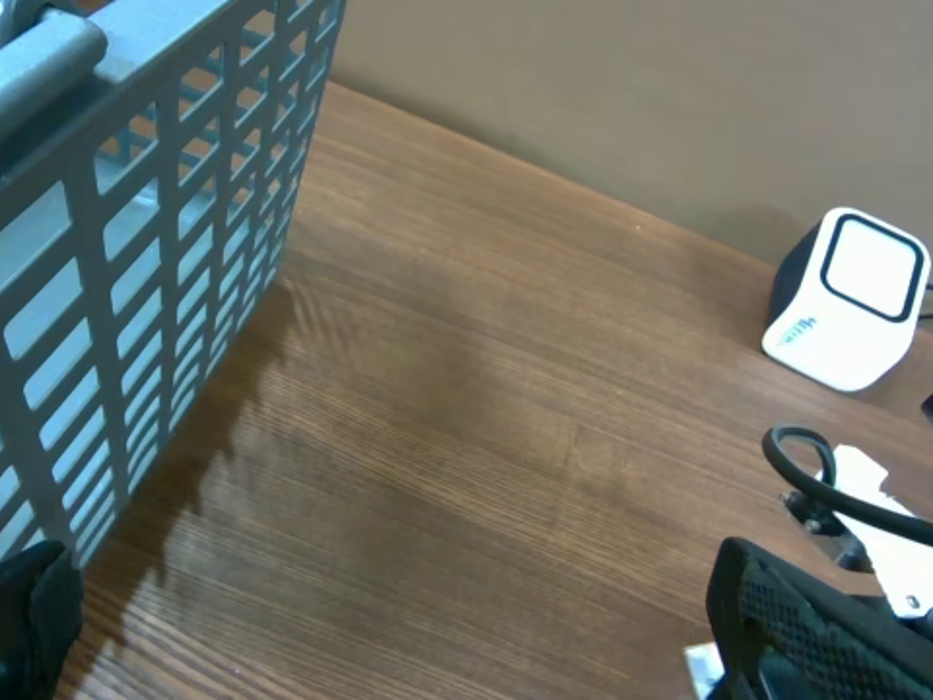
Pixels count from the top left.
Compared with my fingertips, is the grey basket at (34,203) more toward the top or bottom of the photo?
The grey basket at (34,203) is nearer the top of the photo than the fingertips.
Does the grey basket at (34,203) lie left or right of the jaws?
Left, no doubt.
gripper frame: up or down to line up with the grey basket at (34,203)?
Shift up.
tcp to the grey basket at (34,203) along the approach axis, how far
Approx. 50 millimeters.
